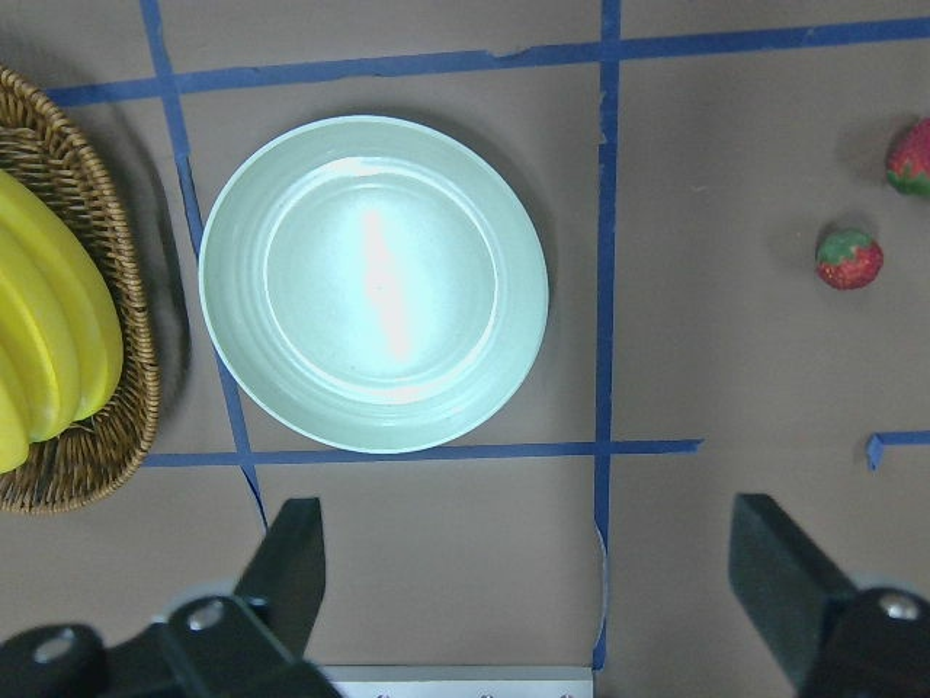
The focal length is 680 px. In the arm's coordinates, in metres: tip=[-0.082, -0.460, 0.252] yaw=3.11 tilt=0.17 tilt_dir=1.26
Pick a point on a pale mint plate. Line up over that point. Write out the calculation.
Pale mint plate: at (375, 287)
Where the gripper would land: (524, 265)
Offset right in the image ≈ -0.088 m
Offset up in the image ≈ -0.016 m
Image right, in the arm's axes = (cos(yaw), sin(yaw)) = (cos(3.11), sin(3.11)) = (-1.000, 0.032)
Image up, in the arm's axes = (-sin(yaw), cos(yaw)) = (-0.032, -1.000)
Move = offset right * image right + offset up * image up = -0.088 * (-1.000, 0.032) + (-0.016) * (-0.032, -1.000) = (0.089, 0.013) m
New position = tip + move = (-0.082, -0.460) + (0.089, 0.013) = (0.007, -0.447) m
Distance to move = sqrt(0.089^2 + 0.013^2) = 0.090 m
Lined up already (within 0.02 m)? 0.090 >= 0.02, so no
